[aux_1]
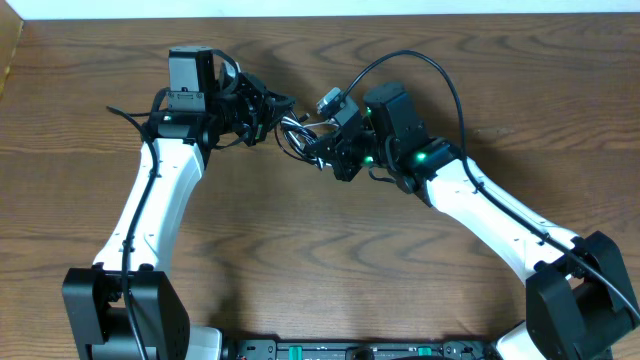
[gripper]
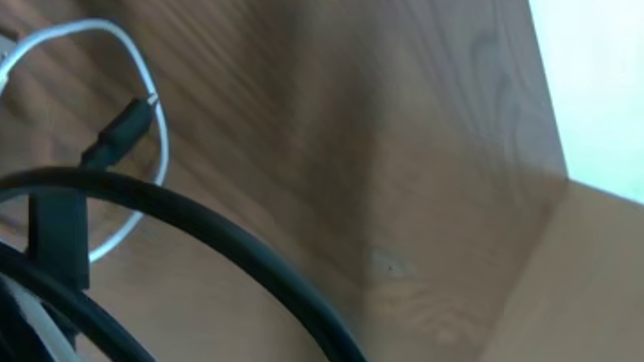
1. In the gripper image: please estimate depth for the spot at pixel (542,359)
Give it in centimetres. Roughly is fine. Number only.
91
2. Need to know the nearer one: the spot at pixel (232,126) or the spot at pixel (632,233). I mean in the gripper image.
spot at pixel (232,126)
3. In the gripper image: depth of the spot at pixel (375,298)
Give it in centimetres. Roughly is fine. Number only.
56
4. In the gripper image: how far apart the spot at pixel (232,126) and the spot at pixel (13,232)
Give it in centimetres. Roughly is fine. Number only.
12
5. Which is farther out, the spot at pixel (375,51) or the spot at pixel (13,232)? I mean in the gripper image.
spot at pixel (375,51)
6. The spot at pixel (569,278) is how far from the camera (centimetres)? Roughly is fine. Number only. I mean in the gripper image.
94
